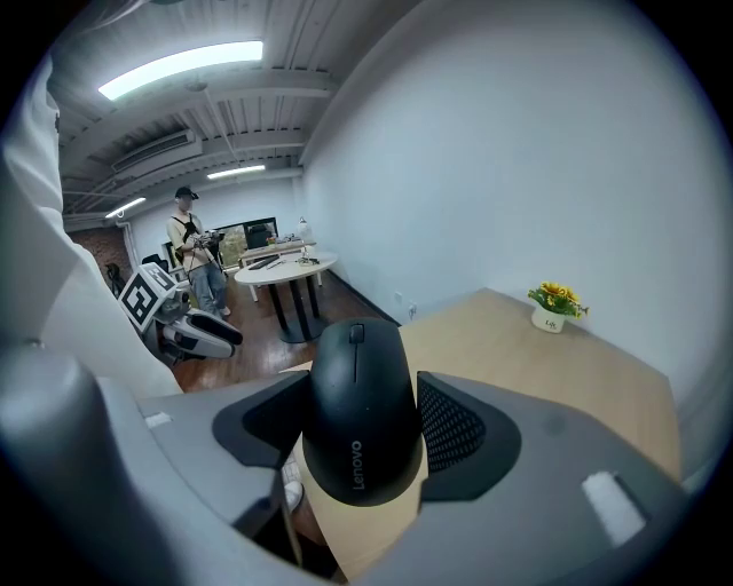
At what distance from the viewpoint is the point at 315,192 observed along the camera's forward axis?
321.9 centimetres

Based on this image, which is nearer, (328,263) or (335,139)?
(328,263)

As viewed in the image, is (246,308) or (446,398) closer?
(446,398)

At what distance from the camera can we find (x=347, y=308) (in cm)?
231.2

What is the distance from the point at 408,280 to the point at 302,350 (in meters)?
1.200

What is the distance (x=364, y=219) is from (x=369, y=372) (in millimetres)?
1912

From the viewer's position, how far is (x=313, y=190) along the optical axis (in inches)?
131.47

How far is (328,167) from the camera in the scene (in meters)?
2.360

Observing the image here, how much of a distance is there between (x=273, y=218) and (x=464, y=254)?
5560mm

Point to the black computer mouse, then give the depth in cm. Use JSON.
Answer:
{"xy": [357, 411], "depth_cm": 8.5}

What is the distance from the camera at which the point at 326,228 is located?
309.0cm

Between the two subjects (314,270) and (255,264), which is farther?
(255,264)

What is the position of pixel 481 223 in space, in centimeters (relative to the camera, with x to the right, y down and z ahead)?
(59.1, -34.8, 76.6)

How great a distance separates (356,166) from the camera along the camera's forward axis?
5.453 ft

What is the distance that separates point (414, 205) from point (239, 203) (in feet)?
18.100

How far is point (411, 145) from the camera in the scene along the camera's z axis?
3.199ft

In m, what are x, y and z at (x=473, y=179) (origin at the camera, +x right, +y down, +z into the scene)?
(0.550, -0.579, 0.719)

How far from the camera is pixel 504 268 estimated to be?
72.0cm

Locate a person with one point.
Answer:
(189, 258)
